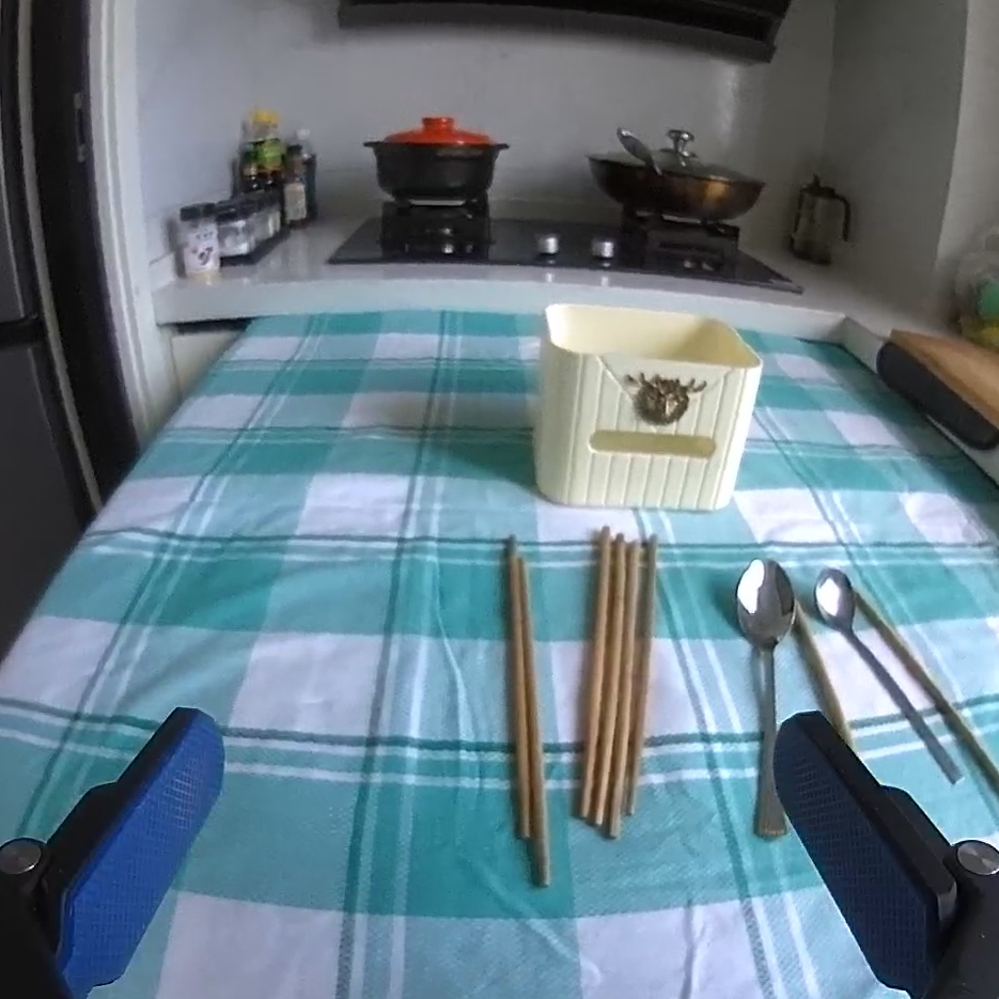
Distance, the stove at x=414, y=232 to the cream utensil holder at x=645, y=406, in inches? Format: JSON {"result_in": 29}
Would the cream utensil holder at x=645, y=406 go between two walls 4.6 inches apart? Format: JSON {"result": false}
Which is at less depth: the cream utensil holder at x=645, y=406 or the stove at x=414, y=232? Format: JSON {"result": "cream utensil holder"}
